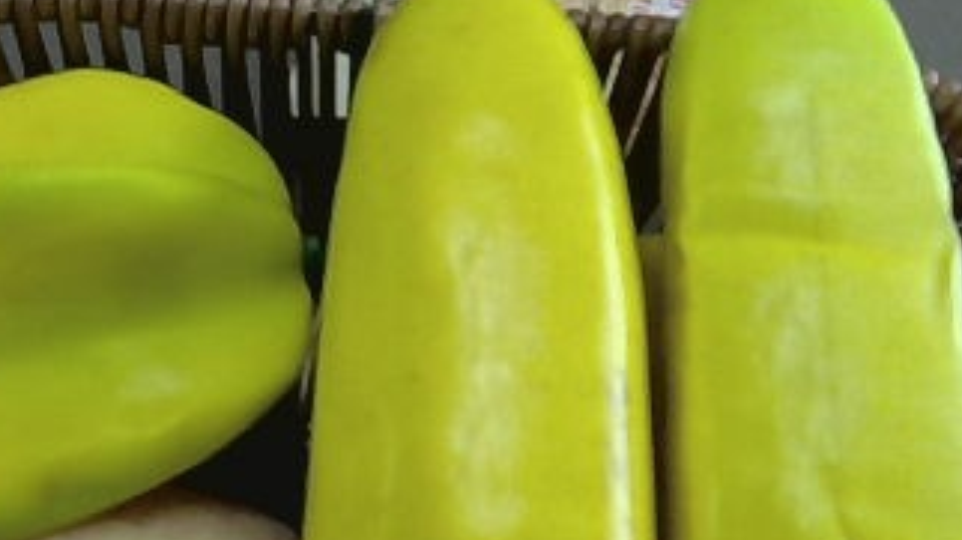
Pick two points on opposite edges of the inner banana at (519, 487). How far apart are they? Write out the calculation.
True span ≈ 3.6 cm
Opposite edges: (309, 487), (652, 487)
Span in pixels = 652 - 309 = 343 px
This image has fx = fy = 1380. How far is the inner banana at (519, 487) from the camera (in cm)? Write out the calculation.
Distance = focal length × true span / span in pixels = 1380 × 3.6 / 343 = 14.5 cm
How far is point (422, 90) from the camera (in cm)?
15.8
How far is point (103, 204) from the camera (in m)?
0.175
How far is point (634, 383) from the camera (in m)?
0.146
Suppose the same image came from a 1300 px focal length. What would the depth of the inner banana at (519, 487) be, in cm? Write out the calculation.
Distance = focal length × true span / span in pixels = 1300 × 3.6 / 343 = 13.6 cm
